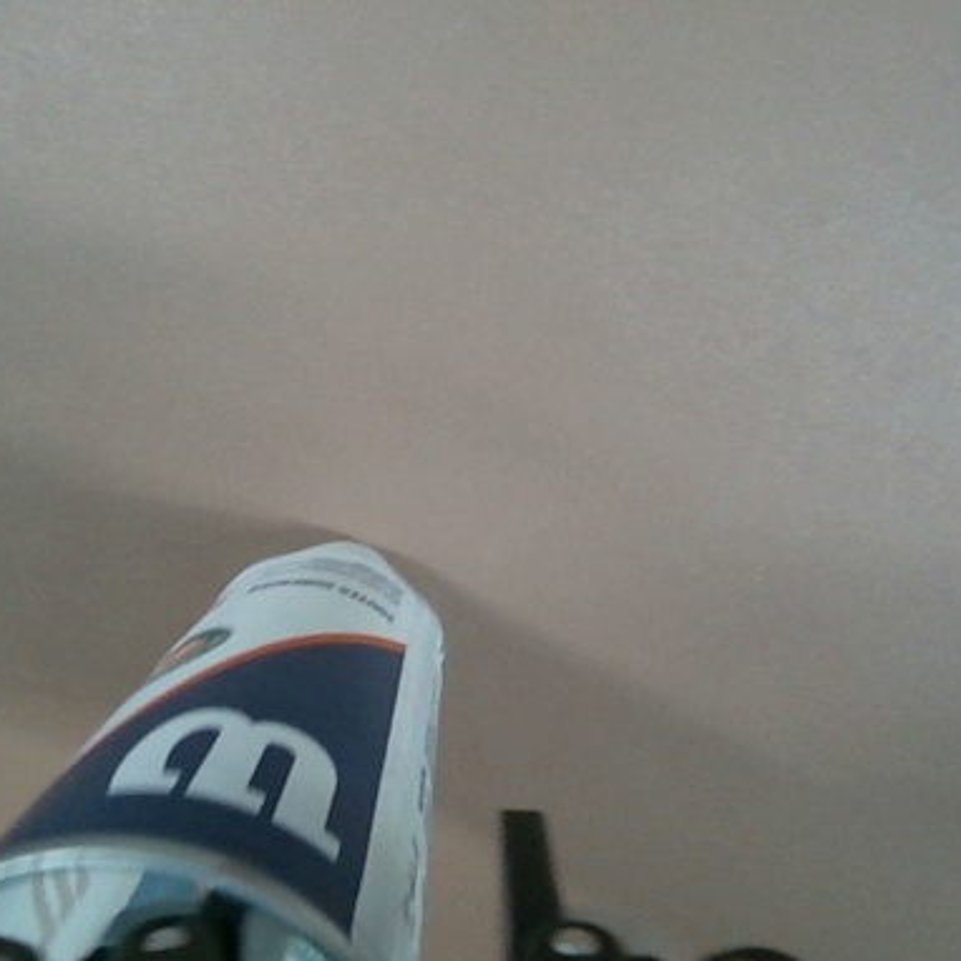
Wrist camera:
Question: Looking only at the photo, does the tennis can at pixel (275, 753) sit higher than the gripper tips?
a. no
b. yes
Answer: b. yes

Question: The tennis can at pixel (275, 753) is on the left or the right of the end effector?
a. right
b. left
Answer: b. left

